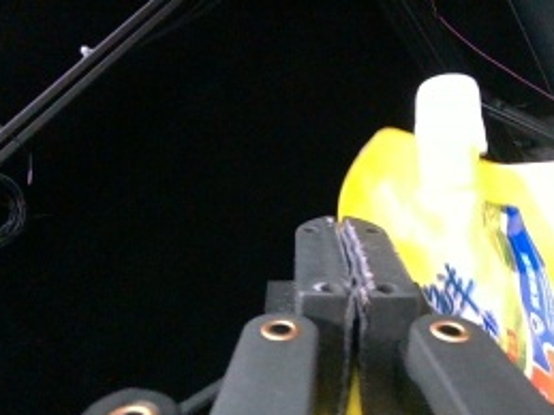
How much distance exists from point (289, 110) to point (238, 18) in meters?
0.229

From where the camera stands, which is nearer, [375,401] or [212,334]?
[375,401]

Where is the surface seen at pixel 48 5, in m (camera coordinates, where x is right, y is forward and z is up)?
(-0.396, 0.824, 0.350)

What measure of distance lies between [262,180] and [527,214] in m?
0.912

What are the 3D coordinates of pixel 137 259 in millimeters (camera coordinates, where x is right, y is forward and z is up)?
(-277, 936, -106)

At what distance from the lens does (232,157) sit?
1030mm

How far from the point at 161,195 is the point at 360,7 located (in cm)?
69.9

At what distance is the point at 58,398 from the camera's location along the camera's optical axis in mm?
871

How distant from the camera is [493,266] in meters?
0.122

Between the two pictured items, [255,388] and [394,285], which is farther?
[394,285]

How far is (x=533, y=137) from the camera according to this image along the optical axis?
1.346 m

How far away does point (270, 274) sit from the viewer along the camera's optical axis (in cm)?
108.2

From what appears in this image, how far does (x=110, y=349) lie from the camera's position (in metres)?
0.913

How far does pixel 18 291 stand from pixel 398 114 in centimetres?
99.4

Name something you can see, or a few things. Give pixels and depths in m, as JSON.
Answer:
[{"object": "yellow spouted pouch", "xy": [467, 274], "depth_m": 0.111}]

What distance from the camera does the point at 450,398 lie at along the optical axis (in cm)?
5.8

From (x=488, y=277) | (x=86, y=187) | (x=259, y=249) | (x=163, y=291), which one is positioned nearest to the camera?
(x=488, y=277)

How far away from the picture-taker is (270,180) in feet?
3.540
